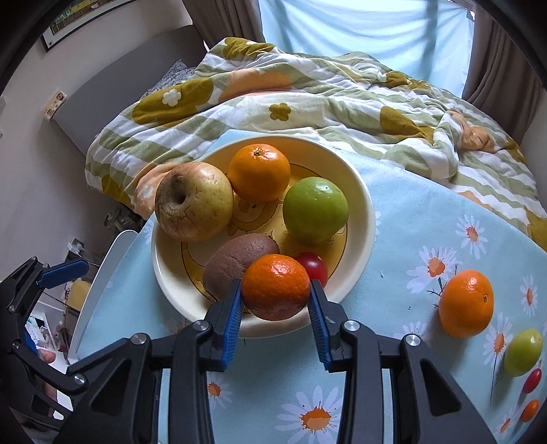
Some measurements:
Q1. Someone told to hand over the right one of the wrinkled apple and the cherry tomato seen at (313, 265), as seen in this photo, gives the wrinkled apple. Was that wrong?
A1. yes

Q2. If the arm picks up objects in order from the left of the image to the right, which does it grab first, the cherry tomato seen at (313, 265) or the wrinkled apple?
A2. the wrinkled apple

